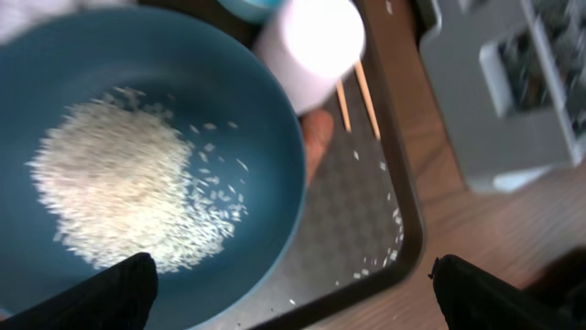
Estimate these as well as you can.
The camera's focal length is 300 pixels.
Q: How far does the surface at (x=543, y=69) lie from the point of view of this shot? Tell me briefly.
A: The surface at (x=543, y=69) has a depth from the camera of 22.3 cm.
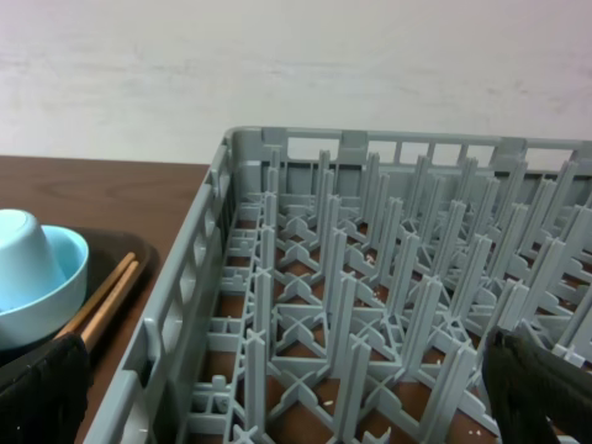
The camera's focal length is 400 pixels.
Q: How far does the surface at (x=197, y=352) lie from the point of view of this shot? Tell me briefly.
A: The surface at (x=197, y=352) has a depth from the camera of 27.2 cm.
